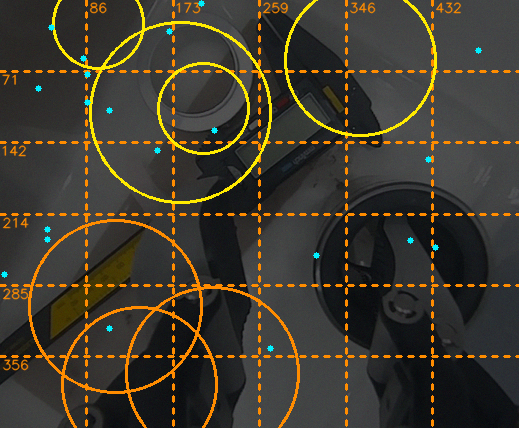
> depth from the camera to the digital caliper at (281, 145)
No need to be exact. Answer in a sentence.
The distance from the camera to the digital caliper at (281, 145) is 15 centimeters.
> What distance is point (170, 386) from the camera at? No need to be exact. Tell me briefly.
In camera coordinates, point (170, 386) has a depth of 8 centimeters.
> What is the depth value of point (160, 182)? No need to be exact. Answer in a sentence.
In this image, the depth of point (160, 182) is roughly 18 centimeters.
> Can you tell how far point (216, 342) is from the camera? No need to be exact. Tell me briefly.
The distance between the lens and point (216, 342) is 10 centimeters.
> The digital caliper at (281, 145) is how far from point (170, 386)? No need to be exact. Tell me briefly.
Straight-line distance, point (170, 386) to the digital caliper at (281, 145): 10 centimeters.
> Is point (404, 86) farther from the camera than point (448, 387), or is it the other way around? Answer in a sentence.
Measured from the camera, the farther of point (404, 86) and point (448, 387) is point (404, 86).
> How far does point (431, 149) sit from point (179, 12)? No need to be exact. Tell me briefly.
The 3D distance between point (179, 12) and point (431, 149) comes to 12 centimeters.
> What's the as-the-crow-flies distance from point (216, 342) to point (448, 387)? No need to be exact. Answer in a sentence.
A straight line from point (216, 342) to point (448, 387) would be 5 centimeters long.
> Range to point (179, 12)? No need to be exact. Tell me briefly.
The distance between the lens and point (179, 12) is 15 centimeters.
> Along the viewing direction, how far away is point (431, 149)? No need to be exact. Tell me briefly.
Along the camera's viewing axis, point (431, 149) is 16 centimeters out.
